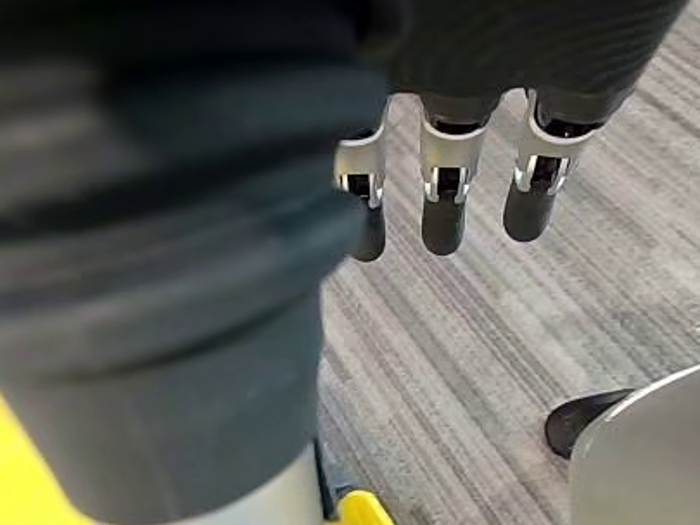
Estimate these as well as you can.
From this vantage point, how far off is the point at (102, 360)? Use inches. Tell me briefly.
Answer: Maybe 2.0 inches.
Estimate, in the real 3D scene, the distance from the point at (669, 480) to the point at (102, 360). Use inches. Tell me briefly.
Answer: Looks like 3.9 inches.
Would you say the point at (576, 94) lies more than 2.3 inches from where the camera is? True or false?
Answer: True.
Depth to the point at (669, 480), please. Use inches. Tell me briefly.
Answer: Approximately 3.7 inches.
